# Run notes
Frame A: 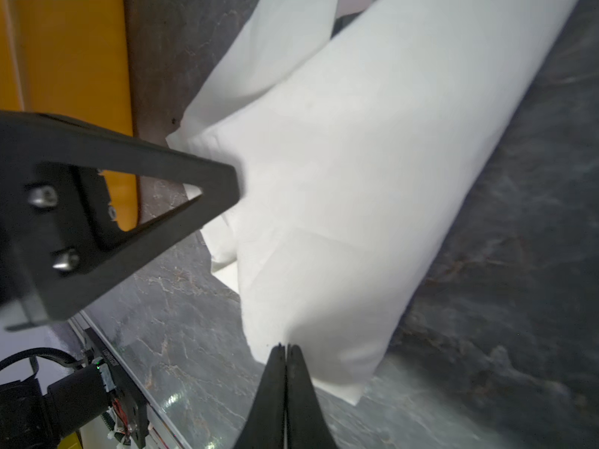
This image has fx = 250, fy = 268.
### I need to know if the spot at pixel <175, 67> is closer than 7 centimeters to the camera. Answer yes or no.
no

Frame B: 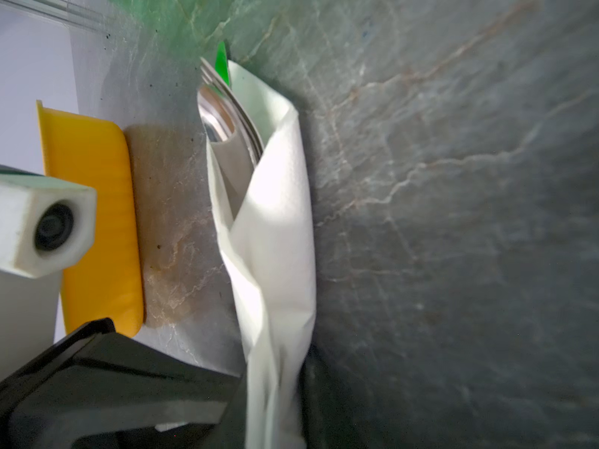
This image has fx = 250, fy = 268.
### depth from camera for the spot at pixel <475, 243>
5.9 centimeters

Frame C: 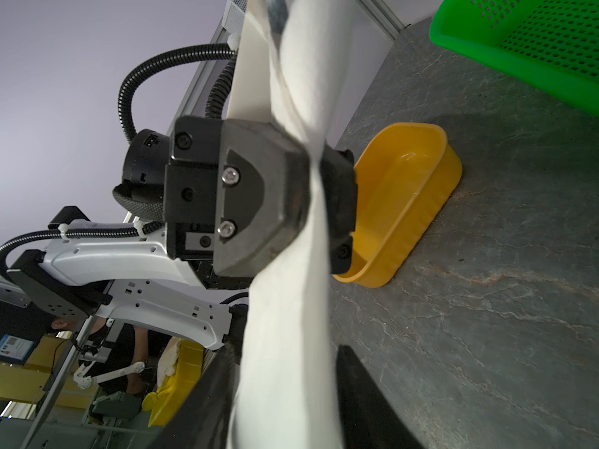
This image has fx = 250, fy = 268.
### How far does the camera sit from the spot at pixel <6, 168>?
53.0 centimeters

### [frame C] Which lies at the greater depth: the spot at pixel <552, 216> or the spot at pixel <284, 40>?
the spot at pixel <552, 216>

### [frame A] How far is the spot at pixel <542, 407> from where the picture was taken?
8.0 centimeters

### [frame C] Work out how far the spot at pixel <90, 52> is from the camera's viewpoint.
51.2 centimeters

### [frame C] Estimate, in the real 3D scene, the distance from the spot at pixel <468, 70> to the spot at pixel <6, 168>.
95.6 centimeters

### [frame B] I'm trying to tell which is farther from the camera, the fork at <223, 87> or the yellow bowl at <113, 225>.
the yellow bowl

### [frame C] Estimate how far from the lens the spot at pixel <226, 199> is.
10.5 centimeters

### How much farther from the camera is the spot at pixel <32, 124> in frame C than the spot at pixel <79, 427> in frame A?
22.6 centimeters

